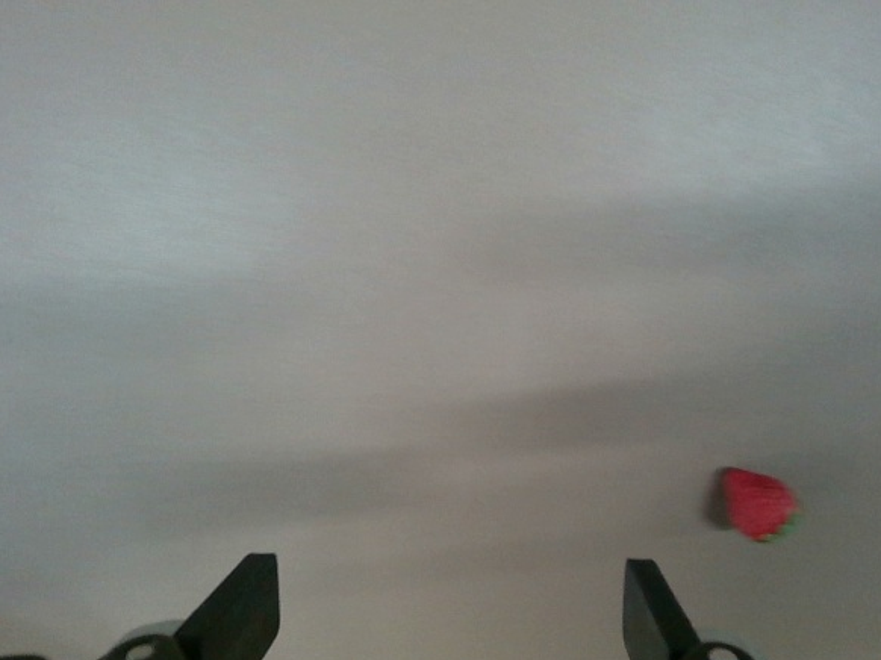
**Question:** State the lateral offset of the red strawberry with respect to the gripper tips.
A. right by 5.4 inches B. left by 5.4 inches
**Answer:** A. right by 5.4 inches

**Question:** Please report the distance between the lens and the red strawberry.
A. 42.6 inches B. 84.8 inches C. 21.4 inches D. 10.8 inches
**Answer:** D. 10.8 inches

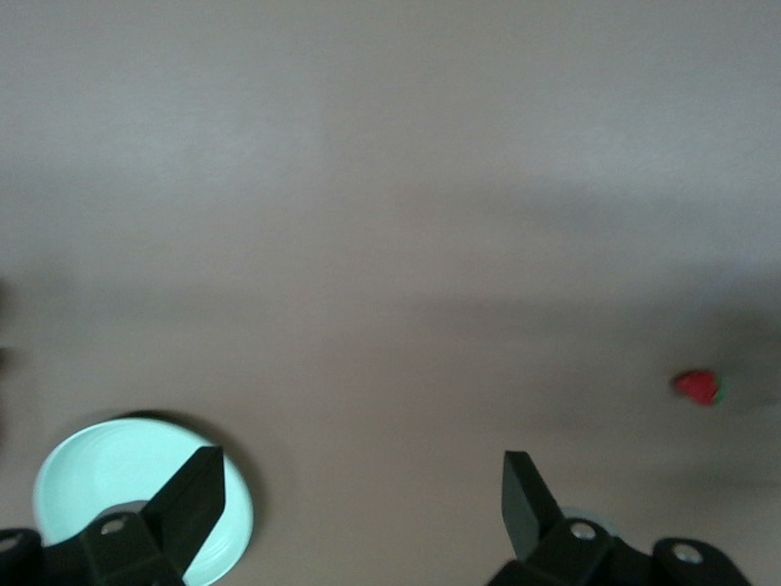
**Question:** State the lateral offset of the pale mint plate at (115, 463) with respect to the gripper tips.
A. right by 10.2 inches B. left by 10.2 inches
**Answer:** B. left by 10.2 inches

**Question:** Please report the distance between the lens and the pale mint plate.
A. 17.8 inches B. 29.2 inches C. 10.9 inches
**Answer:** A. 17.8 inches

